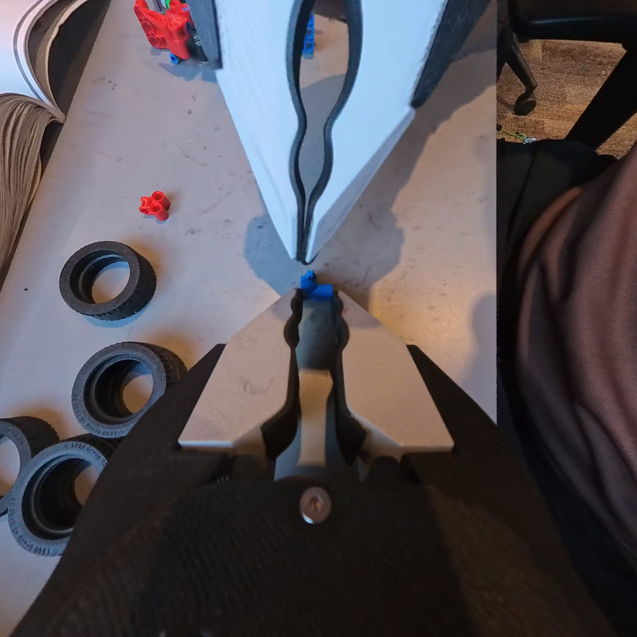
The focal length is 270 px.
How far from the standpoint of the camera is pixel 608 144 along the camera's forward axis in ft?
3.350

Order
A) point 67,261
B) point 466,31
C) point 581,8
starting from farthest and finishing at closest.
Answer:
point 581,8
point 67,261
point 466,31

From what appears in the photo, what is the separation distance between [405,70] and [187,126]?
0.553ft

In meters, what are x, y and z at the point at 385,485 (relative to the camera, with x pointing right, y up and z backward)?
(0.013, -0.033, -0.052)

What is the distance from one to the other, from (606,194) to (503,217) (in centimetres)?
8.7

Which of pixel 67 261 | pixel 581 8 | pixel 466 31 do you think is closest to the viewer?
pixel 466 31

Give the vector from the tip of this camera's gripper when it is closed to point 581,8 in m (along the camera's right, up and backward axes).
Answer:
(0.218, 0.242, -0.069)

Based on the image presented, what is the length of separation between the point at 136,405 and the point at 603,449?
0.895 ft

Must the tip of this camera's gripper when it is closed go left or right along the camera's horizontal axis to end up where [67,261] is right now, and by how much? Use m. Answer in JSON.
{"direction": "left", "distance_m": 0.134}

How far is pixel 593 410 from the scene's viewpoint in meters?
0.161

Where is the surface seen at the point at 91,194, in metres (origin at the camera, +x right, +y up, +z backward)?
(-0.143, 0.078, -0.169)

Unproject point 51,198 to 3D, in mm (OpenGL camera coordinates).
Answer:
(-167, 75, -167)

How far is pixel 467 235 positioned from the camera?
6.51 inches

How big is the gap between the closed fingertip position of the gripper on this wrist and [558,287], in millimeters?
176

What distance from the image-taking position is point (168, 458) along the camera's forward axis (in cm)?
6.1

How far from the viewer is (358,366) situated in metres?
0.086

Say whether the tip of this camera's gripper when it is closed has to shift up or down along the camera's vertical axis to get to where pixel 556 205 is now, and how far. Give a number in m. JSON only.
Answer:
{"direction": "up", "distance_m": 0.085}

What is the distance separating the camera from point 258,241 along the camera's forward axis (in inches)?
6.41

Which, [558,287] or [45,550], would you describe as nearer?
[45,550]

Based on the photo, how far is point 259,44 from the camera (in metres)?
0.072

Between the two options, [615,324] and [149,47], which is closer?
[615,324]

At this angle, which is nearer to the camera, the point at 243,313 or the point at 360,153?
the point at 360,153

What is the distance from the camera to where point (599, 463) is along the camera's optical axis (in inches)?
6.63

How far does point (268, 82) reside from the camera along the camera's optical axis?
0.077 meters

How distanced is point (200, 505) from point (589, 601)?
0.219 feet

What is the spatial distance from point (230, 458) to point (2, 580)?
0.158m

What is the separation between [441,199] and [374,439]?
0.163 m
